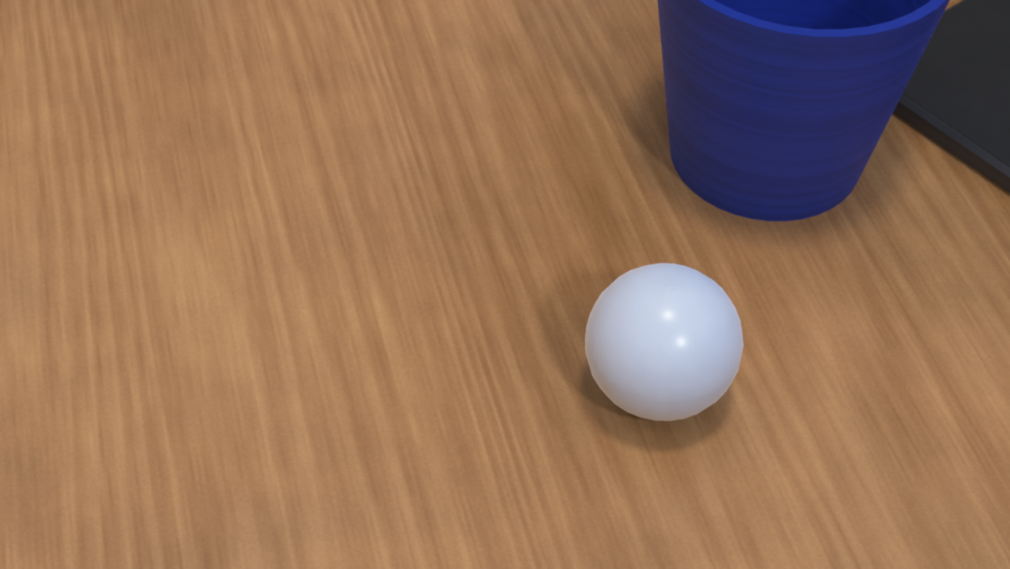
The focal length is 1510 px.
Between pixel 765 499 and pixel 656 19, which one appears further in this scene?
pixel 656 19

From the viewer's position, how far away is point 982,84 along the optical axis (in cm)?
47.0

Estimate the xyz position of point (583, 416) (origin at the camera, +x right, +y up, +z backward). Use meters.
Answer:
(0.020, -0.034, -0.391)

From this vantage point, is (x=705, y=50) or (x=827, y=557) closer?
(x=827, y=557)

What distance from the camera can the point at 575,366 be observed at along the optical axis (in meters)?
0.402

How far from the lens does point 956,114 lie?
0.461m

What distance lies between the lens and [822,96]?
1.290 ft

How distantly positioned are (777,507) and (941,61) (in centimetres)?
17.8

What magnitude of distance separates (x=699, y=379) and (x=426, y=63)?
0.555 feet

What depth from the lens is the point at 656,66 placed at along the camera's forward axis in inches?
19.16

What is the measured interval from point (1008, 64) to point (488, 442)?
0.218 metres

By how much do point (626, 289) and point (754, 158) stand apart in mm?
71

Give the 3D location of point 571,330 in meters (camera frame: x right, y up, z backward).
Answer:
(0.018, -0.012, -0.410)

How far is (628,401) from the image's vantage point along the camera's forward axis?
37.2 cm

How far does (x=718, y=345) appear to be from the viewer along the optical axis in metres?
0.366

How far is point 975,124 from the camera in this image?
0.458 meters
